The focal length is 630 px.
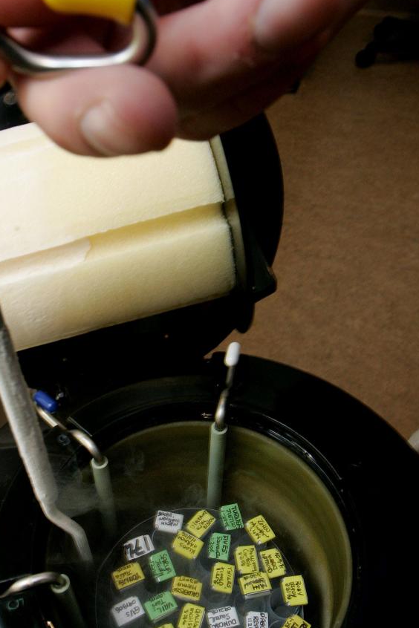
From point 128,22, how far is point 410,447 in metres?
0.40

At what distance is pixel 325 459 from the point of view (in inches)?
19.6

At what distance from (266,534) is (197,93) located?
41cm

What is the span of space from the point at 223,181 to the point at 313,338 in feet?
3.43

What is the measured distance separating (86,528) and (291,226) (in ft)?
4.29

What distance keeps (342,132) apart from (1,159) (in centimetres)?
178

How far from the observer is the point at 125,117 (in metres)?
0.26

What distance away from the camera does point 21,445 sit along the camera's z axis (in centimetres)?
34

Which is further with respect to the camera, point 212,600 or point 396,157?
point 396,157

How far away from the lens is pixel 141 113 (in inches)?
10.1

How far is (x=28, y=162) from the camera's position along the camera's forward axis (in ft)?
1.37

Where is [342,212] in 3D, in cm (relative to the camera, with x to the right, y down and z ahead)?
(36, -28, 178)

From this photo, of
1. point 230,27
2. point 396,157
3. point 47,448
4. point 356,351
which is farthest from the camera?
point 396,157

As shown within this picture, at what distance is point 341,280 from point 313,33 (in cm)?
133

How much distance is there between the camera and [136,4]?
22cm

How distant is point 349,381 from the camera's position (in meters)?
1.37

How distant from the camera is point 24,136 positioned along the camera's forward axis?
0.44m

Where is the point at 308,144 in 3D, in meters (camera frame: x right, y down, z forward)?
(0.30, -0.53, 1.99)

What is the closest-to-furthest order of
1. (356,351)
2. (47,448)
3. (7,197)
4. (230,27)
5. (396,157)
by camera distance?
(230,27), (7,197), (47,448), (356,351), (396,157)

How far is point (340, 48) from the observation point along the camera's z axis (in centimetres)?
249

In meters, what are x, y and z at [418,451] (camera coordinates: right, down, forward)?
(0.18, 0.12, 0.57)

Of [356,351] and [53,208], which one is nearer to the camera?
[53,208]

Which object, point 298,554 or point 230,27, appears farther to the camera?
point 298,554
